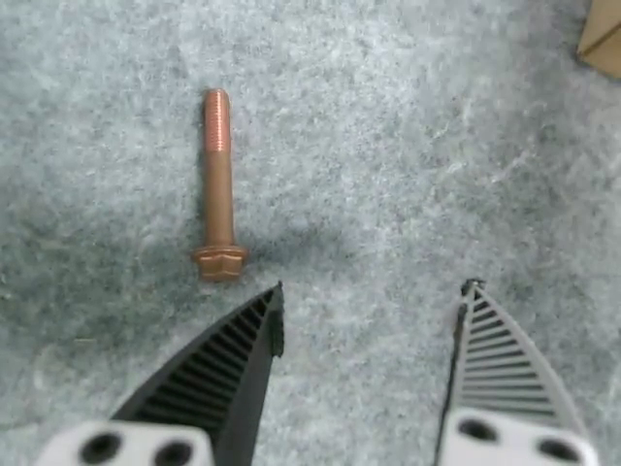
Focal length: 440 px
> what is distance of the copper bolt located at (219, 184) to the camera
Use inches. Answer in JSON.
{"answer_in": 6.4}
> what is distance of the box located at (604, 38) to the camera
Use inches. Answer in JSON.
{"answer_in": 7.6}
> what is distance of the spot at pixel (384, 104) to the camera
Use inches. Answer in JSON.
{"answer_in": 7.4}
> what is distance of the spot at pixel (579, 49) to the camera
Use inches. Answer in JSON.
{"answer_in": 8.2}
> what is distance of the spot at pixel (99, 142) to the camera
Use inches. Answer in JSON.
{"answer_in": 6.5}
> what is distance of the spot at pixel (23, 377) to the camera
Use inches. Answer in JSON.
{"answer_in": 5.7}
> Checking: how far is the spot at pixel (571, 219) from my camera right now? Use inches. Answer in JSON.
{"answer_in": 7.5}
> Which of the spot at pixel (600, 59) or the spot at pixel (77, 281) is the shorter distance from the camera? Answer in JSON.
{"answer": "spot at pixel (77, 281)"}
